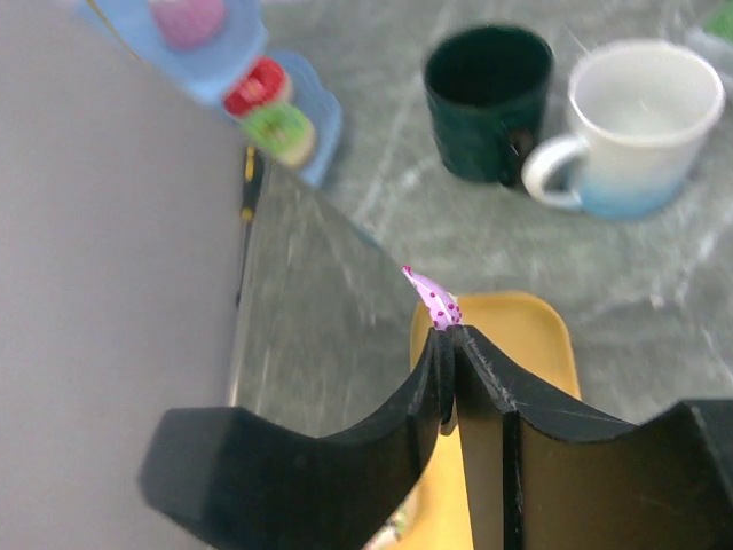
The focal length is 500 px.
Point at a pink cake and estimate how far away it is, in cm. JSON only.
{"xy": [195, 31], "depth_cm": 37.1}
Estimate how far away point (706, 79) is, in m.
0.302
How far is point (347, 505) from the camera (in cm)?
6.3
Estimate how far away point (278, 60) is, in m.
0.513
